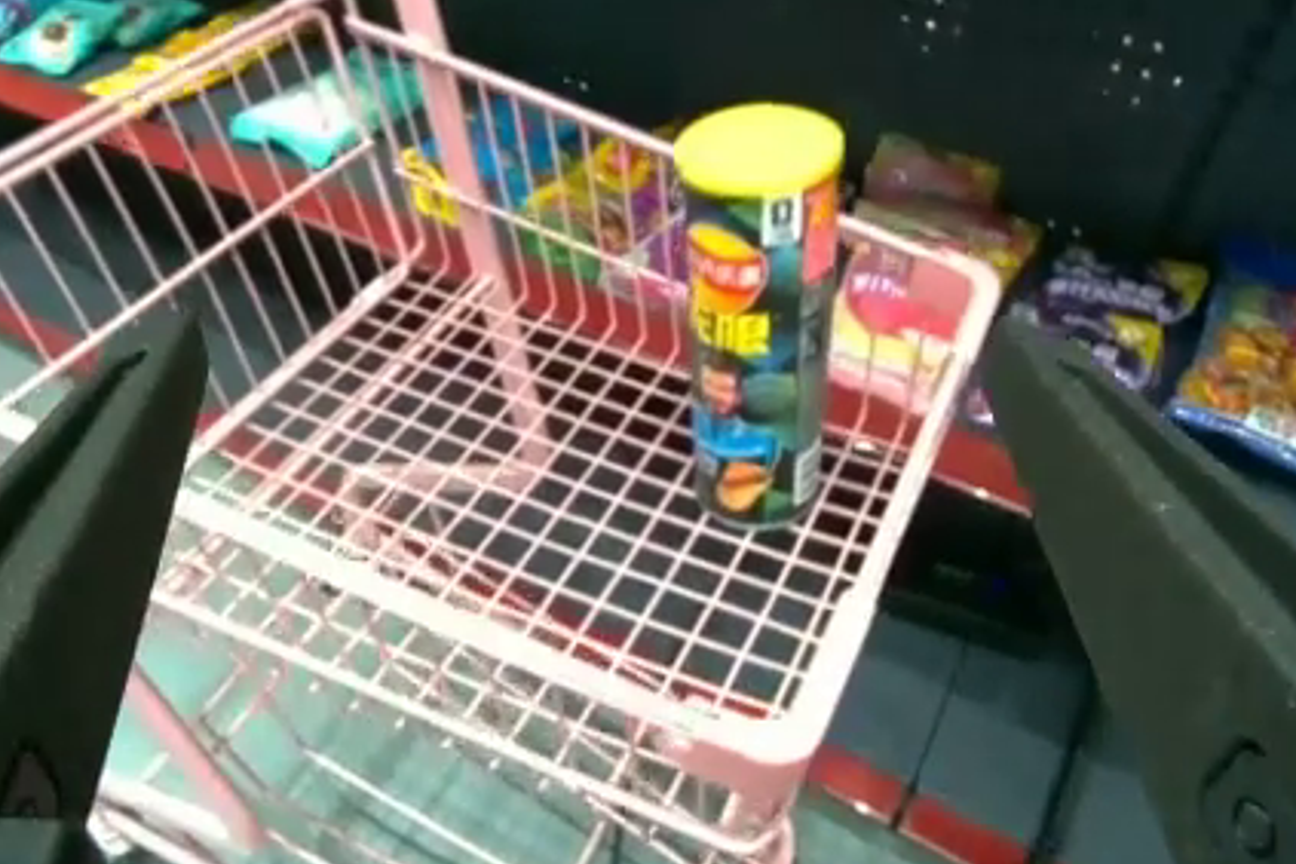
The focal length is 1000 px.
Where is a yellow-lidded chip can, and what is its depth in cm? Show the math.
Location: (761, 151)
Edges: (690, 317), (828, 317)
Span in the image = 828 - 690 = 138 px
Physical span ≈ 6.1 cm
Distance = focal length · physical span / span in the image = 1000 · 6.1 / 138 = 44.2 cm
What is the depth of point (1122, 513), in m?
0.10
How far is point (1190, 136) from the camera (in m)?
0.79
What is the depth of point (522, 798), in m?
1.01
